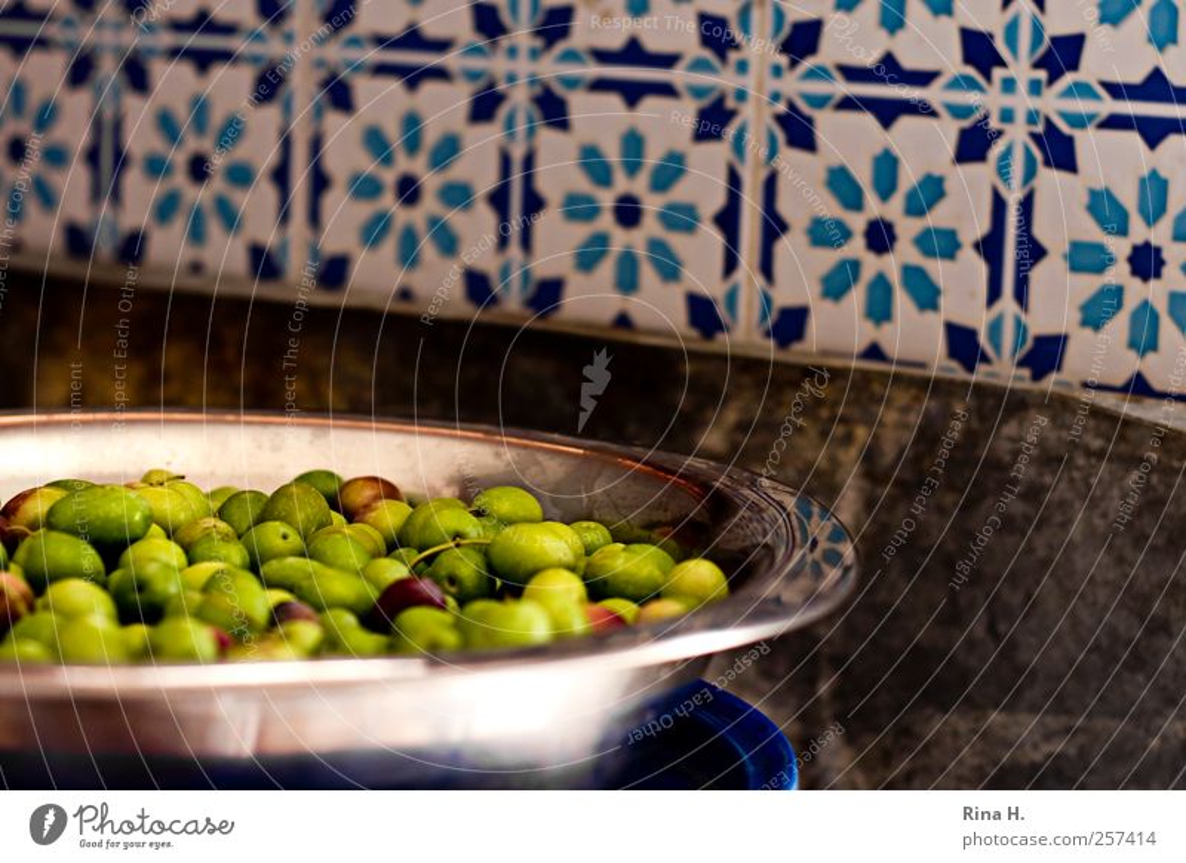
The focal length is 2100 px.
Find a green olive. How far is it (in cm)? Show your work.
Location: (103, 515)
Opposite edges: (46, 513), (151, 518)
Span in pixels = √((151 − 46)² + (518 − 513)²) = 105 px
Physical span ≈ 2.6 cm
Depth = focal length × physical span / span in pixels = 2100 × 2.6 / 105 = 52.0 cm
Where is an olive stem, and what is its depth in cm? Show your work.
Location: (444, 549)
Opposite edges: (408, 564), (488, 540)
Span in pixels = √((488 − 408)² + (564 − 540)²) = 84 px
Physical span ≈ 2.1 cm
Depth = focal length × physical span / span in pixels = 2100 × 2.1 / 84 = 52.5 cm
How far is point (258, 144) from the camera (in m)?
0.78
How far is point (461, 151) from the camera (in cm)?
74.7
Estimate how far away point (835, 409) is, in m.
0.69
